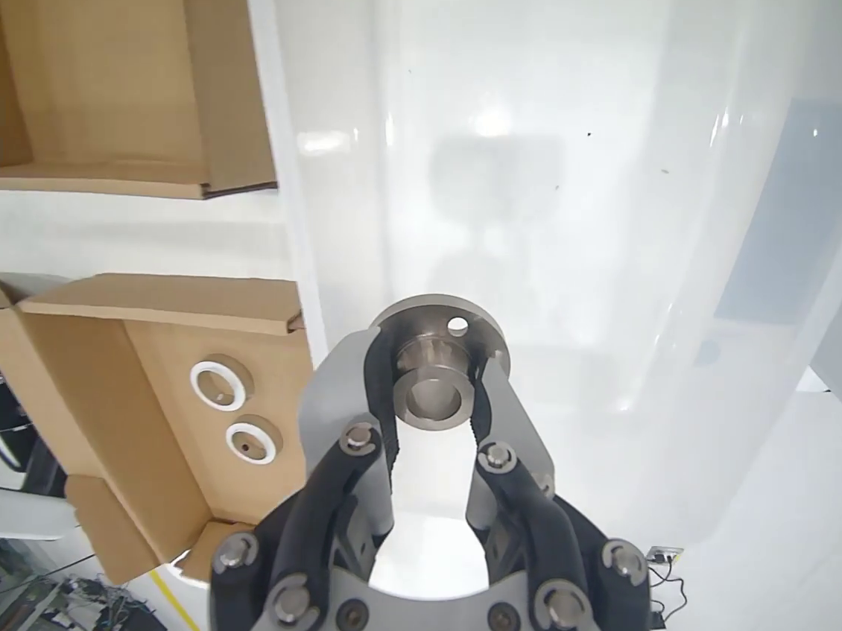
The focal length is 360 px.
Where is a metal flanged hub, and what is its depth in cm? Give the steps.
Position in the image: (442, 338)
Edge pixels: (429, 294), (462, 422)
Apparent span = √((462 - 429)² + (422 - 294)²) = 132 px
Actual span ≈ 4.7 cm
Distance = focal length · actual span / apparent span = 360 · 4.7 / 132 = 12.8 cm
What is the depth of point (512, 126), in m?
0.181
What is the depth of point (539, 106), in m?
0.175
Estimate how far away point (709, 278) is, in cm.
19.9
